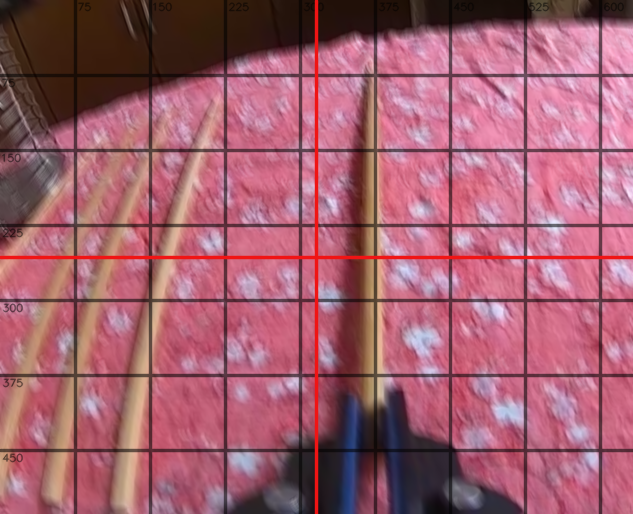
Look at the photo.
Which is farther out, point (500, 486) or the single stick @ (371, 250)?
the single stick @ (371, 250)

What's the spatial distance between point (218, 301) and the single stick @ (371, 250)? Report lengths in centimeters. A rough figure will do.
6 cm

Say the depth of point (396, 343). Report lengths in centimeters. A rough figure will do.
14 cm

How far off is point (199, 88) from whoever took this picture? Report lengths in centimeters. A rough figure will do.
32 cm

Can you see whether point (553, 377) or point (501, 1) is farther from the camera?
point (501, 1)

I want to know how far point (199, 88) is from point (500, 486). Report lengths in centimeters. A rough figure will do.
32 cm

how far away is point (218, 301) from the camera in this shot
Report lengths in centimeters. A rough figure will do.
17 cm

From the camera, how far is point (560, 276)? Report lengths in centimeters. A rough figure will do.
15 cm

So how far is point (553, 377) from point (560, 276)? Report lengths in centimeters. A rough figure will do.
4 cm

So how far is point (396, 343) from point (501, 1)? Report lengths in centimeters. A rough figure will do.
107 cm

